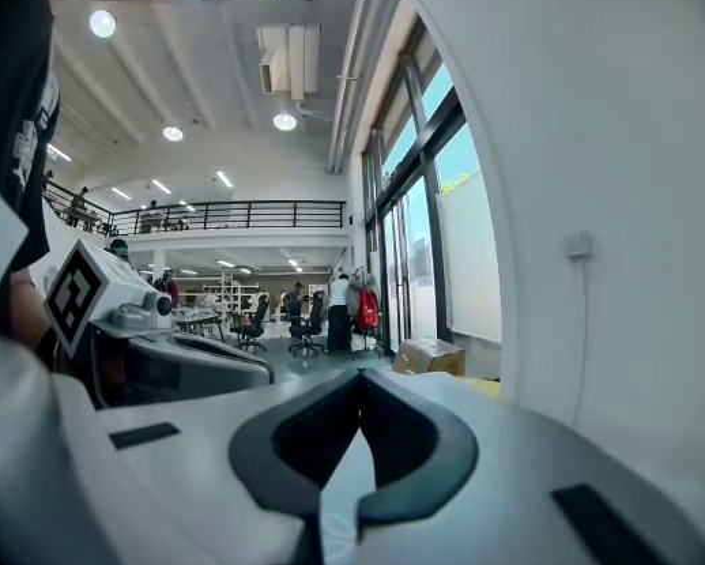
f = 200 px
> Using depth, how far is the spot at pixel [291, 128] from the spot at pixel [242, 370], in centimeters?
about 568.7 cm
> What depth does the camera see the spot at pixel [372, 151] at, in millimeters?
about 4135 mm
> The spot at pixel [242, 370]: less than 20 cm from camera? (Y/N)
Y
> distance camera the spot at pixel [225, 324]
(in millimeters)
about 4576 mm
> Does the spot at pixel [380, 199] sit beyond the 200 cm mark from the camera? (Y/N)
Y
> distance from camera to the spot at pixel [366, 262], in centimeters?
about 449.1 cm
